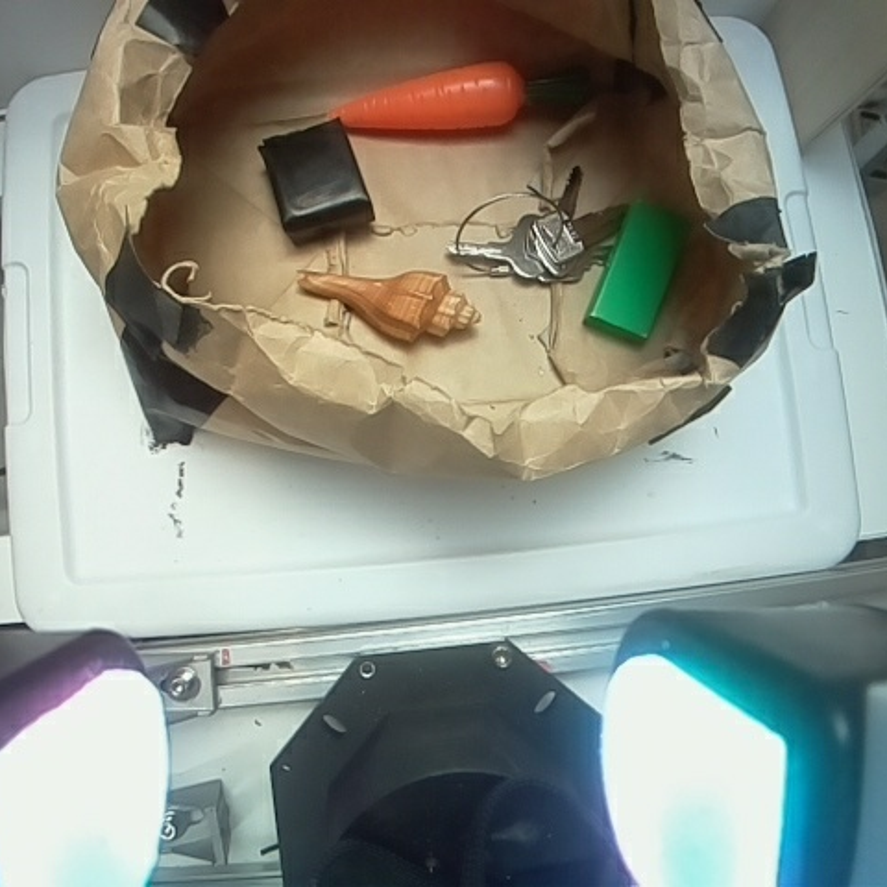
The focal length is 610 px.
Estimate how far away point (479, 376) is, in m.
0.293
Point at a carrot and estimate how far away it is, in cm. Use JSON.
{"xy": [433, 97], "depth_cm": 28.5}
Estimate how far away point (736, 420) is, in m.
0.289
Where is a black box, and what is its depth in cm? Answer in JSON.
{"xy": [316, 182], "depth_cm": 27.8}
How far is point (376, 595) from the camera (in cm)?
28.6
